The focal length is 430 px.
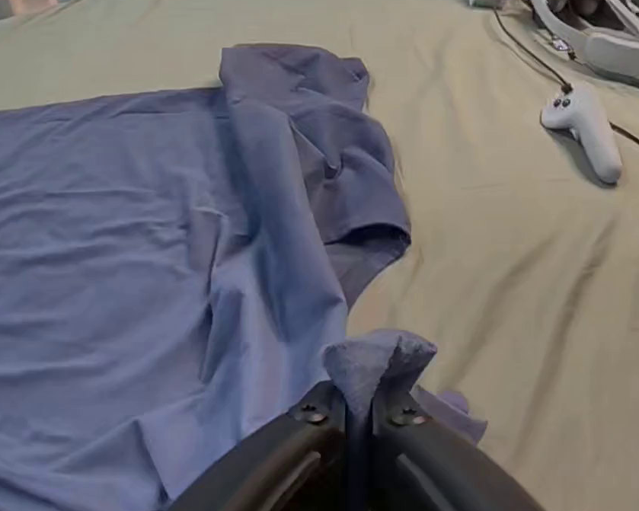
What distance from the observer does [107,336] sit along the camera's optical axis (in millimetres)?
272

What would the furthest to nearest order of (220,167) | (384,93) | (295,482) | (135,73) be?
1. (135,73)
2. (384,93)
3. (220,167)
4. (295,482)

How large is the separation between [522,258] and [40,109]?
582mm

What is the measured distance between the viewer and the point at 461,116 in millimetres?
413

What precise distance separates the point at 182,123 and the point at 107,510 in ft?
1.189

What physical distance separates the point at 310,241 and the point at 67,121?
1.213ft

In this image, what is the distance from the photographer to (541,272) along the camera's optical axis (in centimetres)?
28.6

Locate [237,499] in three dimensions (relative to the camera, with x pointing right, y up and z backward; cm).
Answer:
(-1.5, -4.3, -6.9)

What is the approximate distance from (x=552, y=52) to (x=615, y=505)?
57.7 cm

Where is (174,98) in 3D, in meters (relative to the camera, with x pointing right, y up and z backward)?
(-0.171, 0.175, -0.460)

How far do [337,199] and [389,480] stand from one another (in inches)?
10.39

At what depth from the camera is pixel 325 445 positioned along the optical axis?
8.7 cm

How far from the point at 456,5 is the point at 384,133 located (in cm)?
46.0

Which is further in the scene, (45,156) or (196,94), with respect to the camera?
(196,94)

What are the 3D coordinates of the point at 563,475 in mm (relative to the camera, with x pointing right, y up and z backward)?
(130, -127, -197)

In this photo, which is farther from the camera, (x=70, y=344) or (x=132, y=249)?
(x=132, y=249)

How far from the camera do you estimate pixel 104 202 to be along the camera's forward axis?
35.5 centimetres

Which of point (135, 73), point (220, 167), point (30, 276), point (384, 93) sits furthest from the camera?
point (135, 73)

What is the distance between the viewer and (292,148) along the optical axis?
33.6cm

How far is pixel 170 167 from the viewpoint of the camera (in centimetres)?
38.2

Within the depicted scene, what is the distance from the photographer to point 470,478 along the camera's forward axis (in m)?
0.070

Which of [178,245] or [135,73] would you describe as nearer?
[178,245]

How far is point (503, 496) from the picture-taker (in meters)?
0.064
